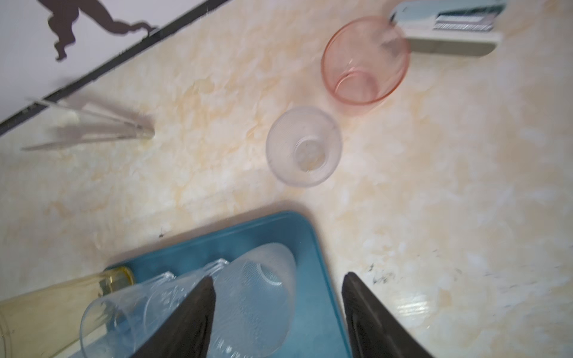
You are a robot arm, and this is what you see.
Which is the closer one to the gripper tips, the teal tray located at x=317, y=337 or the small white stapler? Answer: The teal tray
